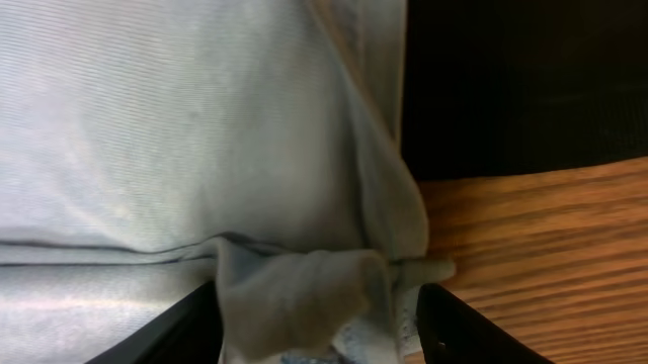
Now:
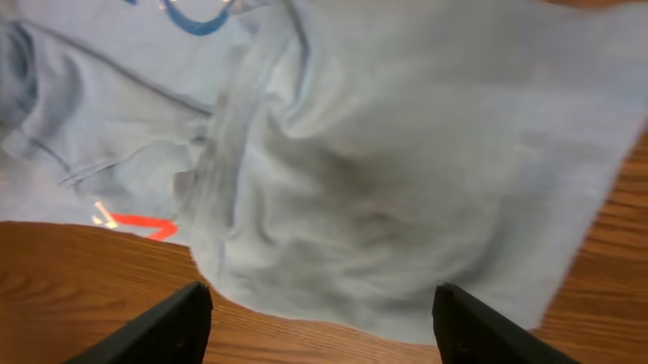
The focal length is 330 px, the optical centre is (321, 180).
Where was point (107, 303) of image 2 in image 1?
out of view
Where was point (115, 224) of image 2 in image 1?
out of view
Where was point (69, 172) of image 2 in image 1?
out of view
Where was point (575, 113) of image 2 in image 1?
out of view
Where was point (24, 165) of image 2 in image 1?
out of view
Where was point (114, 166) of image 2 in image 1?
out of view
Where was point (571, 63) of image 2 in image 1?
out of view
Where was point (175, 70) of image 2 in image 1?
out of view
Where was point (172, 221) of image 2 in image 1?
out of view
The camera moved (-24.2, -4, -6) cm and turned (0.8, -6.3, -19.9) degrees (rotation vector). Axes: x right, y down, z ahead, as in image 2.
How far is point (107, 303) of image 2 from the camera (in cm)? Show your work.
In image 1: out of view, so can't triangulate
Estimated depth ≈ 29.5 cm
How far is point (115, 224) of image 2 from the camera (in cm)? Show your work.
In image 1: out of view, so can't triangulate
Estimated depth ≈ 23.9 cm
